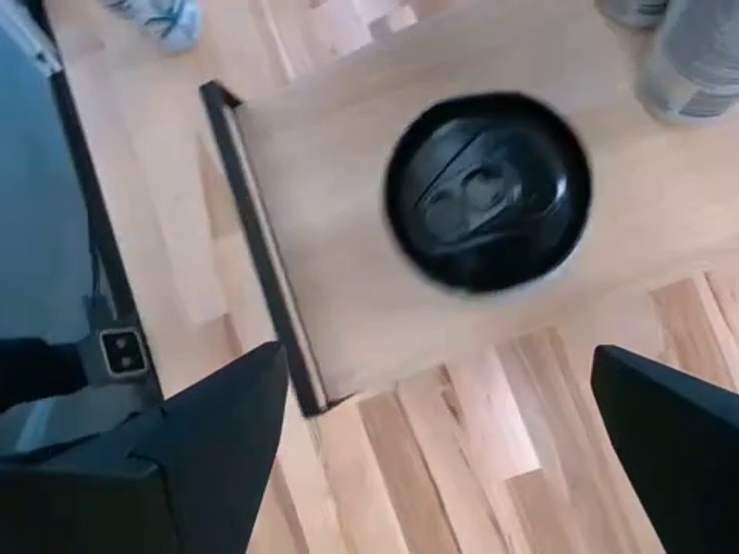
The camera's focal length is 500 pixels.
Input: camera to pixel 701,533 distance pls
(Unit: metres)
Output: 0.071 m.
Input: Compare the depth of pixel 668,450 and the shelf seen at 367,231. Which is farther?
Output: The shelf seen at 367,231.
Input: which is nearer, pixel 250,296 or pixel 3,253
Output: Pixel 250,296.
Input: Could you figure out which of pixel 618,160 and pixel 14,199 is farther away?
Output: Pixel 14,199.
Input: Give me the range from the camera to pixel 68,283. (Unit: metres)
Output: 1.513 m.
Input: Measure the straight-line distance from pixel 68,283 to pixel 668,450. (Unit: metres)
Output: 1.707 m.
Input: Any idea how far the shelf seen at 367,231 is from pixel 14,199, in metres?
Output: 1.686 m.
Input: How far from pixel 250,296 is pixel 618,160, in metres?
Output: 0.339 m.
